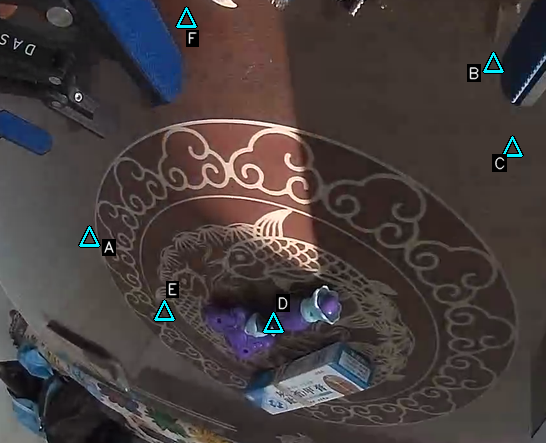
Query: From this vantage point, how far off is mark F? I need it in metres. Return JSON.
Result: {"estimate_m": 0.19}
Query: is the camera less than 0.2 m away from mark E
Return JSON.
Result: {"estimate": false}
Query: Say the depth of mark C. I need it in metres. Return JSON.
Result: {"estimate_m": 0.15}
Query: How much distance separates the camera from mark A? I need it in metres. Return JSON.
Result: {"estimate_m": 0.36}
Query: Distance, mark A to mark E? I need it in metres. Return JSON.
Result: {"estimate_m": 0.10}
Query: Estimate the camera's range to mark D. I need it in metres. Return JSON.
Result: {"estimate_m": 0.27}
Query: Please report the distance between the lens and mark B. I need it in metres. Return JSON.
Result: {"estimate_m": 0.14}
